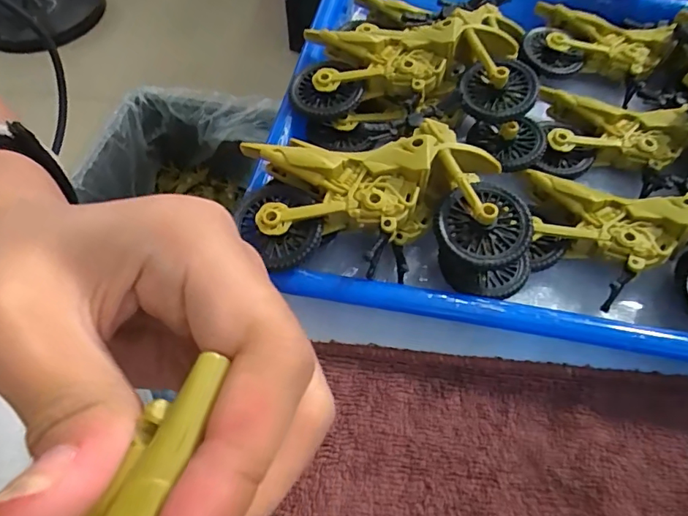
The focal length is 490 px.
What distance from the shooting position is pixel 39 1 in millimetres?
1631

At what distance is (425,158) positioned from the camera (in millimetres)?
196

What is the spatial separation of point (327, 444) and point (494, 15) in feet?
0.84

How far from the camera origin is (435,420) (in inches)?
7.71

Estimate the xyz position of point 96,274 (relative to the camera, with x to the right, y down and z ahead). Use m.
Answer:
(-0.055, 0.004, 0.109)

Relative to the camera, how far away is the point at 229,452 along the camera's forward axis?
0.277 ft

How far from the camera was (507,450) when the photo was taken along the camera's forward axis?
190 mm

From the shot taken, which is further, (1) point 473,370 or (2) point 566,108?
(2) point 566,108

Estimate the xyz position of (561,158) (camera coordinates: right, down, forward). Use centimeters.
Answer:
(11.0, -5.0, 24.9)

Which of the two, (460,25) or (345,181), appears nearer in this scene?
(345,181)

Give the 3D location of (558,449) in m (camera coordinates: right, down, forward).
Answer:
(0.082, 0.073, 0.188)

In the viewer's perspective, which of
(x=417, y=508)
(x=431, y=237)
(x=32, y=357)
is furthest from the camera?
(x=431, y=237)

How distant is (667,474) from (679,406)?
0.03 meters

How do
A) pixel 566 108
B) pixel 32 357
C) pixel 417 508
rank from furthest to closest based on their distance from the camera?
pixel 566 108 → pixel 417 508 → pixel 32 357

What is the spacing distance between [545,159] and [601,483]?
14.8cm

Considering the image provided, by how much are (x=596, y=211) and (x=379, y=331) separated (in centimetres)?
11.3

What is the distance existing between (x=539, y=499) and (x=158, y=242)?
164 millimetres

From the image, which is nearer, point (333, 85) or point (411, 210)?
point (411, 210)

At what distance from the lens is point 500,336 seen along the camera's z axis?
0.20 meters

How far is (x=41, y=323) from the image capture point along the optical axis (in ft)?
0.33

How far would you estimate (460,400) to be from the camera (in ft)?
0.65

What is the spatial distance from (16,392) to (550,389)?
0.603 feet

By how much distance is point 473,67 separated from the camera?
0.24m
